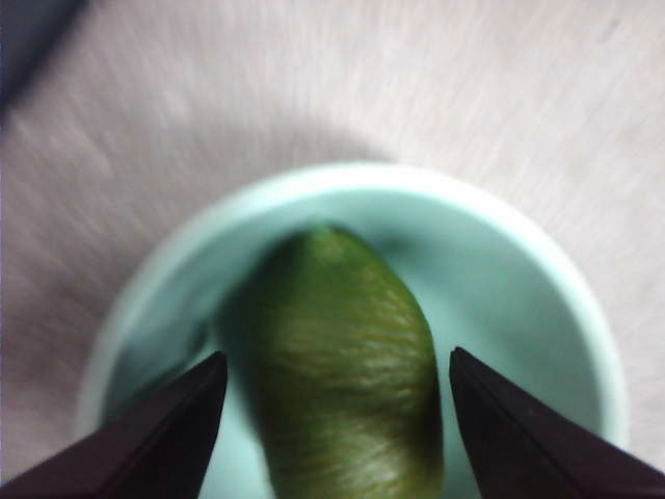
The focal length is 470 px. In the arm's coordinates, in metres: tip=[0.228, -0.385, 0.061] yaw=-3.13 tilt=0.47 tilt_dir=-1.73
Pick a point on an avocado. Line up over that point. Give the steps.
Avocado: at (343, 364)
Spot straight below the gripper: (344, 363)
Gap right in the image ≈ -0.002 m
Gap up in the image ≈ 0.002 m
Image right, in the arm's axes = (cos(yaw), sin(yaw)) = (cos(-3.13), sin(-3.13)) = (-1.000, -0.012)
Image up, in the arm's axes = (-sin(yaw), cos(yaw)) = (0.012, -1.000)
Move = gap right · image right + gap up · image up = -0.002 · (-1.000, -0.012) + 0.002 · (0.012, -1.000) = (0.002, -0.002) m
Target = tip + move = (0.228, -0.385) + (0.002, -0.002) = (0.230, -0.387) m
Length of the move = √(0.002² + (-0.002)²) = 0.003 m
Lined up before the move (within 0.02 m)? 0.003 < 0.02, so yes
